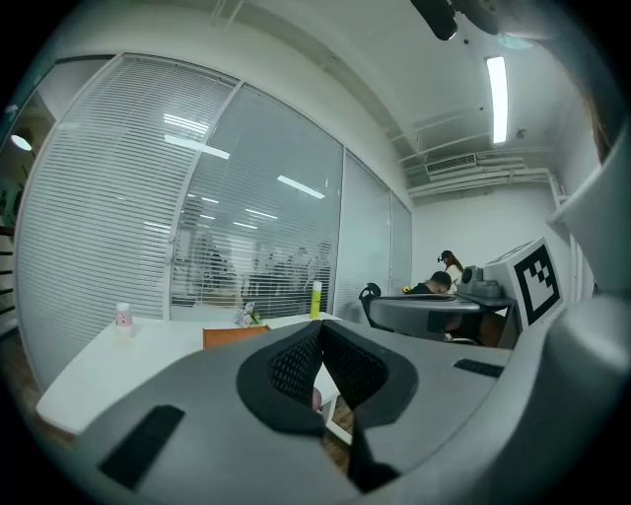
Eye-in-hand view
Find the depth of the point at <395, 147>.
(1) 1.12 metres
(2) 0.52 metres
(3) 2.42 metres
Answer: (3)
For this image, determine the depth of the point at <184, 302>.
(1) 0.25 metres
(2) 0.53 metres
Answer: (2)
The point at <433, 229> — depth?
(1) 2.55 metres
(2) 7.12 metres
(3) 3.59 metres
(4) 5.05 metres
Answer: (1)
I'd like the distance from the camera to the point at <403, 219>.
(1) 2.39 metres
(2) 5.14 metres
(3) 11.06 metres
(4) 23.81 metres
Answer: (1)
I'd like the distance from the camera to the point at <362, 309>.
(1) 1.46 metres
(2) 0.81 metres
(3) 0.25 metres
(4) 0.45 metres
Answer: (1)
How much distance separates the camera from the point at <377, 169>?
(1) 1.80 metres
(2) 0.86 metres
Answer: (1)
